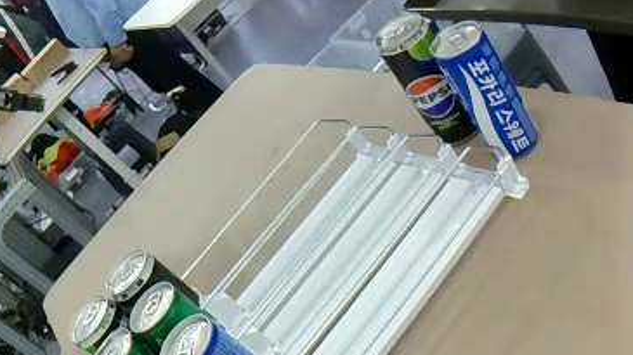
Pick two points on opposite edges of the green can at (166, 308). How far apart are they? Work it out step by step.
Physical size ≈ 5.4 cm
Opposite edges: (137, 338), (182, 292)
Size in the image = √((182 − 137)² + (338 − 292)²) = 64 px
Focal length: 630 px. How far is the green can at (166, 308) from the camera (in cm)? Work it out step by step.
Distance from the camera = focal length × physical size / size in the image = 630 × 5.4 / 64 = 53.2 cm
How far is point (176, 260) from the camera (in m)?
0.856
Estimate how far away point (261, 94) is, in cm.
102.5
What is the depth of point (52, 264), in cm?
290.2
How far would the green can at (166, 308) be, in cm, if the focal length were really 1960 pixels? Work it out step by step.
Distance from the camera = focal length × physical size / size in the image = 1960 × 5.4 / 64 = 165.4 cm
